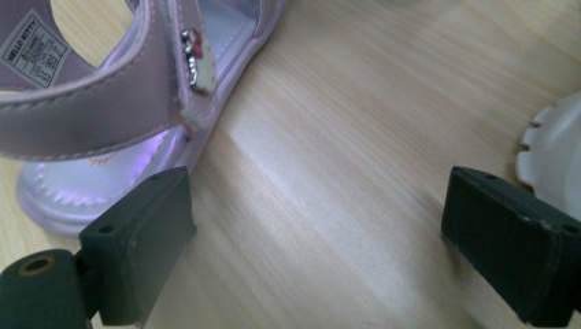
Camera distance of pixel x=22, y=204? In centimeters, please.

9.9 centimeters

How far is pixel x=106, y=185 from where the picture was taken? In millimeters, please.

88 millimeters

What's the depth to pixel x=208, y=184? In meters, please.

0.105 meters

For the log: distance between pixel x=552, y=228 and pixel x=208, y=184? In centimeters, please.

9.3 centimeters

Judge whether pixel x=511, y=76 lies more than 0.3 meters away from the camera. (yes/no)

no

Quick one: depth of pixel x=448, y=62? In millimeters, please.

135 millimeters

